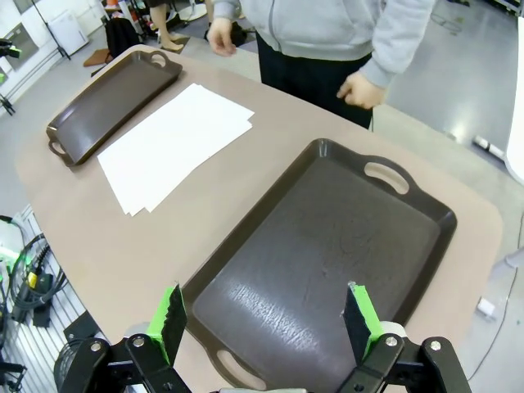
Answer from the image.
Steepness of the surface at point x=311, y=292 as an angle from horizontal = 1°
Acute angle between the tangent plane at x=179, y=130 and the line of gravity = 90°
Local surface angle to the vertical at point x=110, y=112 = 89°
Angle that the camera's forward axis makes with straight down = 31°
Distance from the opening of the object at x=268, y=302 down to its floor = 2.1 cm
